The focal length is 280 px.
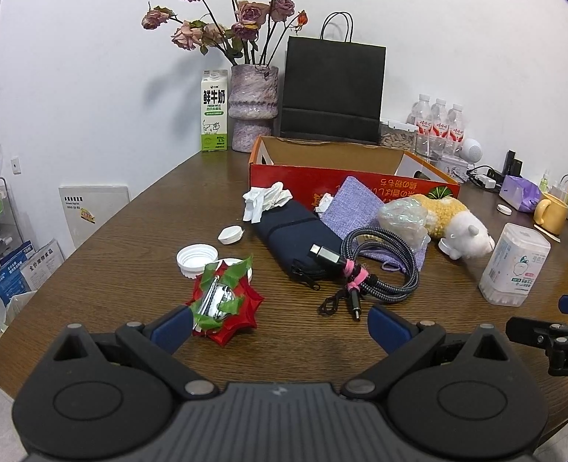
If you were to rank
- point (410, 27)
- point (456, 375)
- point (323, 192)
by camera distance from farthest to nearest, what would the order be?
point (410, 27) > point (323, 192) > point (456, 375)

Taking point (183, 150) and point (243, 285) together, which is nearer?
point (243, 285)

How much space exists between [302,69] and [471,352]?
0.713m

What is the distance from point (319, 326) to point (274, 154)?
0.434 m

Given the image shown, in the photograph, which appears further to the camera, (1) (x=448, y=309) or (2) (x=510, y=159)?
(2) (x=510, y=159)

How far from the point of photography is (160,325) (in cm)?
10.1

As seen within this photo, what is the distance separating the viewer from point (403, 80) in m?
0.685

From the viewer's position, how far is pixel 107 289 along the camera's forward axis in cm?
23.0

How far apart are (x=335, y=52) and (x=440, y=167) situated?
0.422 meters

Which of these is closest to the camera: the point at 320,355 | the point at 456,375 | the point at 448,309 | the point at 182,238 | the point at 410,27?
the point at 456,375

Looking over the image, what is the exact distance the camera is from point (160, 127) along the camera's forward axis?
2.668 ft

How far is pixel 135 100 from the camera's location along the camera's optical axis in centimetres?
76.8

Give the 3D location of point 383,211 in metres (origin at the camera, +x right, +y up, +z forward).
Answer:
(0.113, 0.022, 0.299)

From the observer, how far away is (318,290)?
25.4 centimetres

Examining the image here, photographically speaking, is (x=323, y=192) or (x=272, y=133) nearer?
(x=323, y=192)

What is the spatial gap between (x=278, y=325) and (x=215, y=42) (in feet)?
2.185

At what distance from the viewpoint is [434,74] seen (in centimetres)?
65.9

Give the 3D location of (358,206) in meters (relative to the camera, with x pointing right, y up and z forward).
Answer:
(0.095, 0.032, 0.341)

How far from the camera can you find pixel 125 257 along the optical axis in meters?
0.279

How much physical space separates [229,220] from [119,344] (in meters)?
0.298

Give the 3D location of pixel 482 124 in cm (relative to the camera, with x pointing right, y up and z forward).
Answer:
(67.8, 37.0, 70.6)

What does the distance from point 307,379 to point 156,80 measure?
932 millimetres

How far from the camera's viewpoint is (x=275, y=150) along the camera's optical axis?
0.568 m
